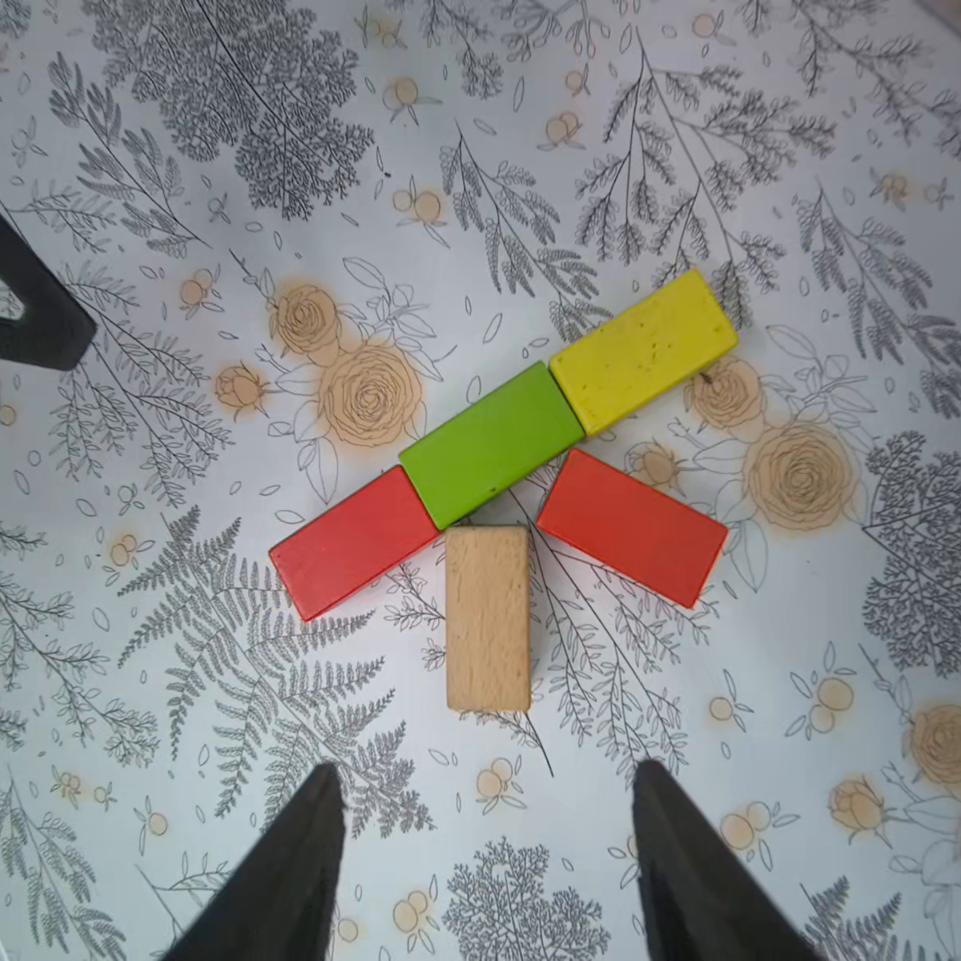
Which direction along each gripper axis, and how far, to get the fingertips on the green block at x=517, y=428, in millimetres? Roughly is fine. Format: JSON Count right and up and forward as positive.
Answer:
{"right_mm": 12, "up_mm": 20, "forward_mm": 114}
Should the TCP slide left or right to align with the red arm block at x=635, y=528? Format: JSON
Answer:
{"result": "right"}
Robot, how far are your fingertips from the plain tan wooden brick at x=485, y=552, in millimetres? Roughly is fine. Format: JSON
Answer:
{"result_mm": 97}
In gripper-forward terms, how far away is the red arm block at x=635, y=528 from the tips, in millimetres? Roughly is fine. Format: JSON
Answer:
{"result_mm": 96}
